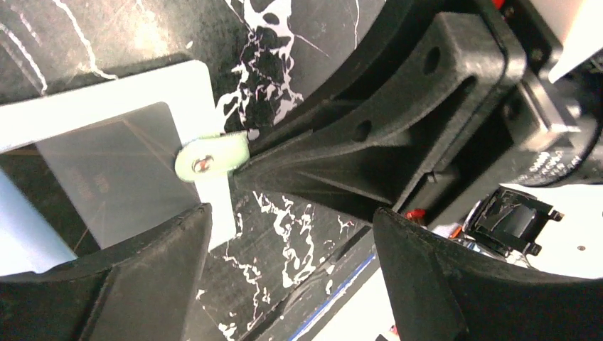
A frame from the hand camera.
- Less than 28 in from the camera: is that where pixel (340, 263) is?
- yes
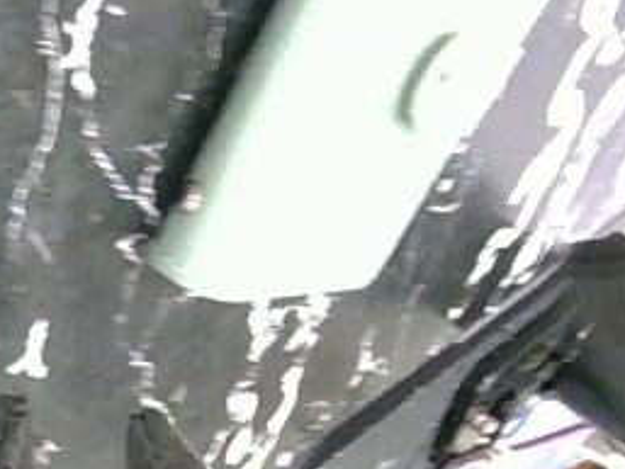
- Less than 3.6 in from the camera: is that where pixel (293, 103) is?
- no
